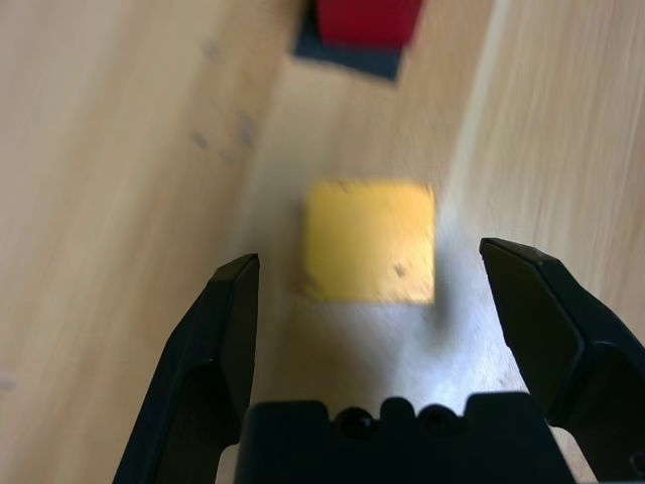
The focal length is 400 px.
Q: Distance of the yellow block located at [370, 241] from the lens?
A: It's about 0.119 m away.
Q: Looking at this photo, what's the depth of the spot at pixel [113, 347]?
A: It's about 0.155 m away.
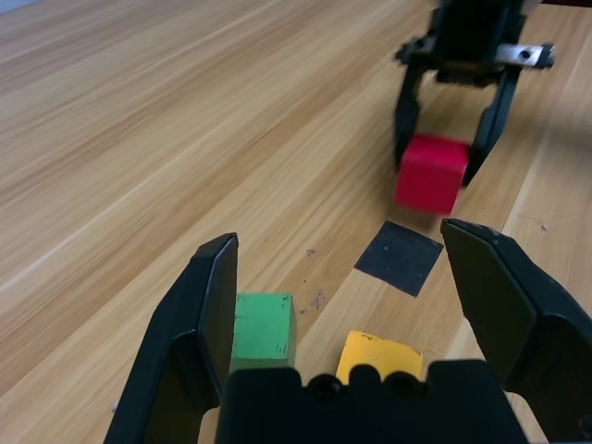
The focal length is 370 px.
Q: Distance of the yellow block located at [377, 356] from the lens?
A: It's about 0.188 m away.
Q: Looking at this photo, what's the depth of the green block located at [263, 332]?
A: It's about 0.196 m away.
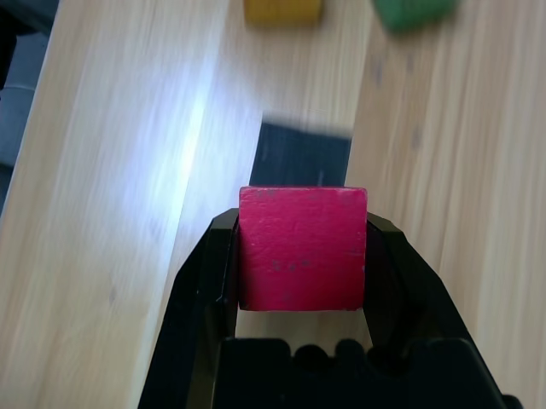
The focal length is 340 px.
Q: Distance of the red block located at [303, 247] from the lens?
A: It's about 0.105 m away.
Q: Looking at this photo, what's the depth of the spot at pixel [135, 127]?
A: It's about 0.177 m away.
